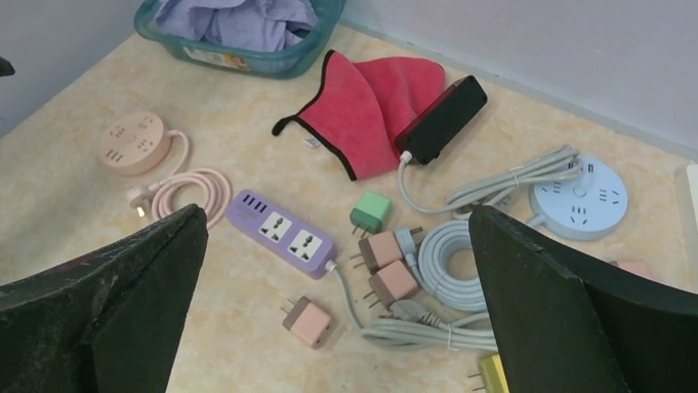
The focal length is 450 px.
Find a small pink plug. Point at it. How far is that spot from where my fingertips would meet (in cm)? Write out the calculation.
Where the fingertips would meet: at (341, 211), depth ≈ 14.9 cm
Small pink plug: at (393, 284), depth ≈ 51.7 cm
Ahead = object depth − fingertip depth = 51.7 − 14.9 = 36.8 cm
Right of the fingertips ≈ 5.1 cm
Down from the fingertips ≈ 13.7 cm
Straight-line distance = √(ahead² + right² + down²) = √(36.8² + 5.1² + 13.7²) = 39.6 cm
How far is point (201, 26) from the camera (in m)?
0.78
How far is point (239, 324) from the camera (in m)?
0.54
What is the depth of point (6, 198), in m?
0.70
